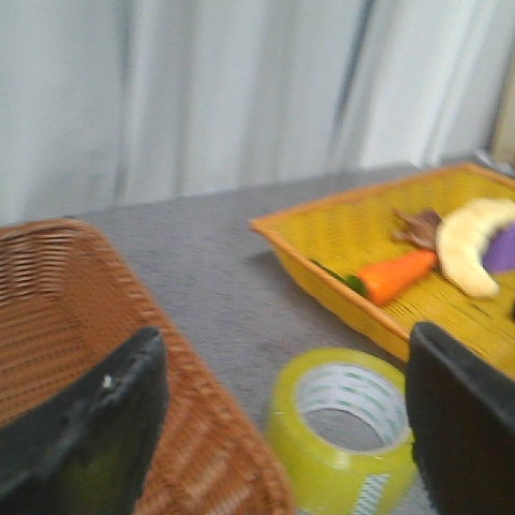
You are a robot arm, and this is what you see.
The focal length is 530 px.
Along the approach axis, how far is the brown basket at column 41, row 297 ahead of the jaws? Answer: 12.4 in
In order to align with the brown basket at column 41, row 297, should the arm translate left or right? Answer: left
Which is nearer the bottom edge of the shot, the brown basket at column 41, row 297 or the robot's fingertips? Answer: the robot's fingertips
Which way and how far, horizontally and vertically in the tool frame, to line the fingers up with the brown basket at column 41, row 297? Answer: left 8.1 in; down 5.4 in
